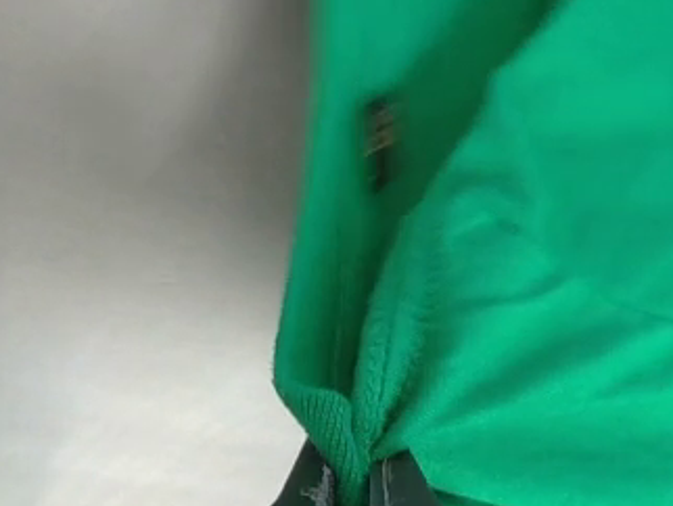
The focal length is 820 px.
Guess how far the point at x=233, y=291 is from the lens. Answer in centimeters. Around 23.3 centimetres.
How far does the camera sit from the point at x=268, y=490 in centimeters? 25.1 centimetres, roughly.
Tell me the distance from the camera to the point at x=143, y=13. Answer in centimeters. Close to 20.9 centimetres.
